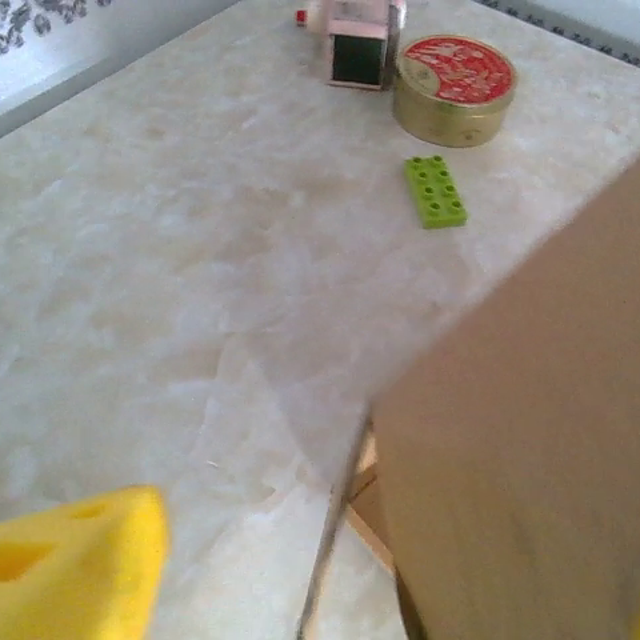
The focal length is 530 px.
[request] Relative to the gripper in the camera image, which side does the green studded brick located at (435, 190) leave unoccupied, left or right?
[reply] left
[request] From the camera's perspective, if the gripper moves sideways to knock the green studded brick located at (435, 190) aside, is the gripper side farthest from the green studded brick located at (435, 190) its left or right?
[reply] left
